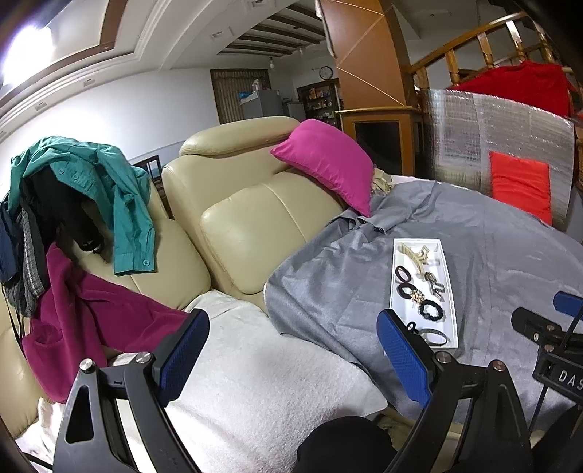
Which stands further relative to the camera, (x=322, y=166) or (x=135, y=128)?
(x=135, y=128)

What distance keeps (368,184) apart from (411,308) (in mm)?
538

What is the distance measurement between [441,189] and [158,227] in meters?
1.07

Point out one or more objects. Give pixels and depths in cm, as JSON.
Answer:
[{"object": "white towel", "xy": [254, 371], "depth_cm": 35.5}, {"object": "beige leather sofa", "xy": [254, 218], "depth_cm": 63.2}, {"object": "magenta pillow", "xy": [324, 163], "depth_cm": 68.0}]

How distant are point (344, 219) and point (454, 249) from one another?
0.38m

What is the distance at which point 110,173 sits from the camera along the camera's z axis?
1.553 ft

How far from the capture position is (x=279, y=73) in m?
4.41

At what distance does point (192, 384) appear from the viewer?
325 millimetres

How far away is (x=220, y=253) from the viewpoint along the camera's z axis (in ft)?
2.02

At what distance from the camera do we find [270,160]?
78.4 centimetres

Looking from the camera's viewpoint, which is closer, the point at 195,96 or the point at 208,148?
the point at 208,148

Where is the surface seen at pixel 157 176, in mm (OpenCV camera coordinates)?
(-1564, -856, 2185)

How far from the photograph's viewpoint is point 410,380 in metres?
0.07

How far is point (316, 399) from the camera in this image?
0.31 meters

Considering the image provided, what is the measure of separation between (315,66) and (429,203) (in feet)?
17.34

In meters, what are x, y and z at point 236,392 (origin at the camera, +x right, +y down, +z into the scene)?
(-0.091, 0.243, 0.313)

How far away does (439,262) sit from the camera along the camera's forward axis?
1.568ft

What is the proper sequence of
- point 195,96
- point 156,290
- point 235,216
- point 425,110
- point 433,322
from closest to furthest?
point 433,322 → point 156,290 → point 235,216 → point 425,110 → point 195,96
